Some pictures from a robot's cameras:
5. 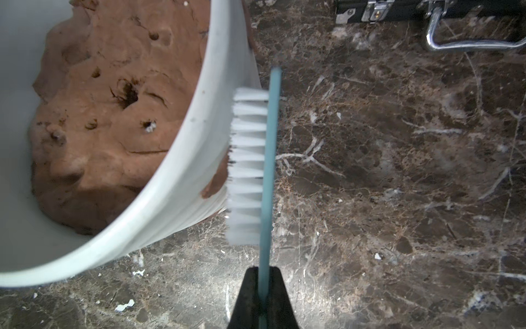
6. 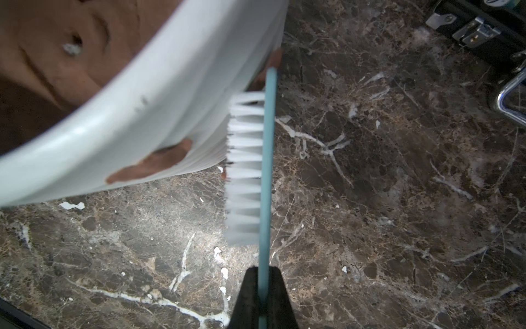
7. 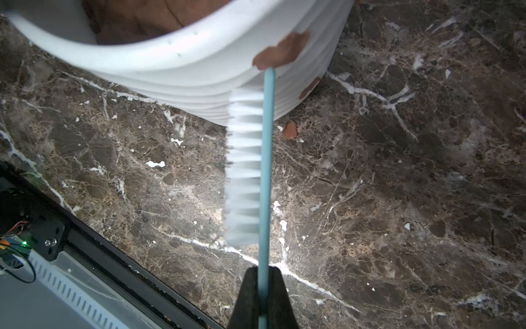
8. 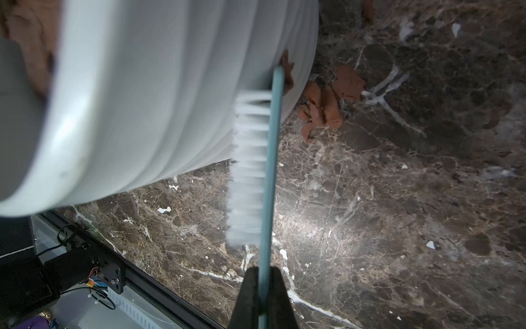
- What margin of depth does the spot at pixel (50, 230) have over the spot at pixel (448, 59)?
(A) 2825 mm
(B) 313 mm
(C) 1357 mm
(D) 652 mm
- B
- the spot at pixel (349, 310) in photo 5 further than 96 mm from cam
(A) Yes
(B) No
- A
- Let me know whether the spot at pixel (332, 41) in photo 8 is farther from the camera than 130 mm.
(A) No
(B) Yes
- B
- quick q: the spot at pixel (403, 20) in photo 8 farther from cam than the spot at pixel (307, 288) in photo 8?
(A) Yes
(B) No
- B
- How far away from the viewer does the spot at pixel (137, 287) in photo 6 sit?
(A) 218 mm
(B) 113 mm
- A
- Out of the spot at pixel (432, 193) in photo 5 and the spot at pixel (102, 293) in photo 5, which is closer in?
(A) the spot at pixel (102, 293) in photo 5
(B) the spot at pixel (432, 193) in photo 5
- B
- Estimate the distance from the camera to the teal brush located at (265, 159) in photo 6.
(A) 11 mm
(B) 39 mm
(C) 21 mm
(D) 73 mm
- D
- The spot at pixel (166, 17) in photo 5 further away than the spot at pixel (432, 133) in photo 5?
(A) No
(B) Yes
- A
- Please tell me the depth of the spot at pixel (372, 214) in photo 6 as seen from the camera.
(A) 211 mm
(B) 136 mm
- A
